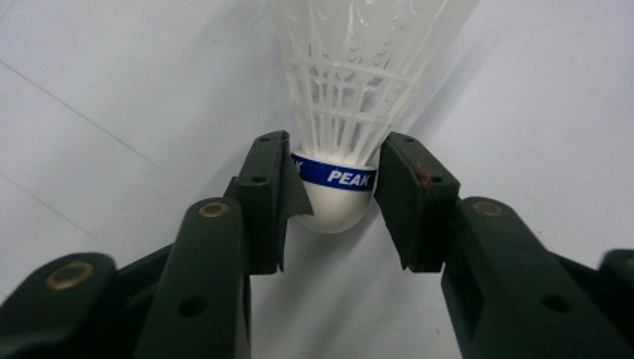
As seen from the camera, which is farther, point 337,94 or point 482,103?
point 482,103

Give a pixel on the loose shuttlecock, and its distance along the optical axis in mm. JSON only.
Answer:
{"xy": [340, 120], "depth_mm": 79}

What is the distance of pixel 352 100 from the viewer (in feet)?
0.251

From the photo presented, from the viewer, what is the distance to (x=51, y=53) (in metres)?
0.109

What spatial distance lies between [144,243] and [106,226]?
0.044 ft

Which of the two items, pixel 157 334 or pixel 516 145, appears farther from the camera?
pixel 516 145

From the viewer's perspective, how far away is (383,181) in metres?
0.093

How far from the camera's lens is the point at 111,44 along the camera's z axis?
4.35 inches

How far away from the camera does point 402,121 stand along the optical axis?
113mm

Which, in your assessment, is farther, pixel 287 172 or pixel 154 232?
pixel 154 232

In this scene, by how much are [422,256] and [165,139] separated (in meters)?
0.089

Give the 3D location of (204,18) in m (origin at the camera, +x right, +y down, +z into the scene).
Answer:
(-0.040, -0.056, 0.112)

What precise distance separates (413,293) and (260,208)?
0.066 m

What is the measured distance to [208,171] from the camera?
0.109 m

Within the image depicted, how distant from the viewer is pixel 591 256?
113mm

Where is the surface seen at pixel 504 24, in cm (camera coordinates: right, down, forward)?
(6.8, -5.7, 11.7)

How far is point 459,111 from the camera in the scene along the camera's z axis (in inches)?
4.50

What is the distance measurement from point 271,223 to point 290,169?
0.060 feet
